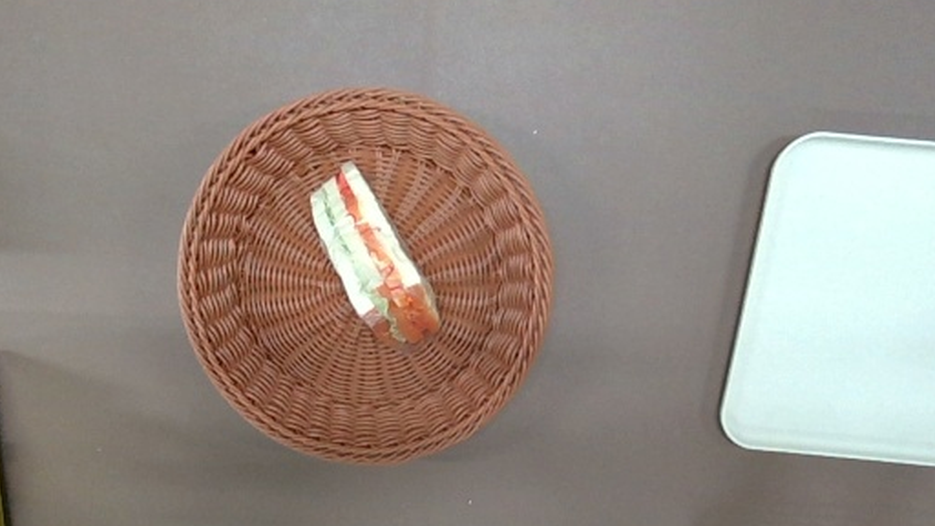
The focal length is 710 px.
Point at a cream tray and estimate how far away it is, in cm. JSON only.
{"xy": [875, 302], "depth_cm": 58.7}
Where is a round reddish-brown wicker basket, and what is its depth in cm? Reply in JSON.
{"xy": [254, 357], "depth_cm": 60.7}
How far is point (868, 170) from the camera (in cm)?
56.1
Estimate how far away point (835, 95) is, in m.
0.550
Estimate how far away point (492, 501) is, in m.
0.656
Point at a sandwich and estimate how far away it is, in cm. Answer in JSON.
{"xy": [375, 254], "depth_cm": 50.2}
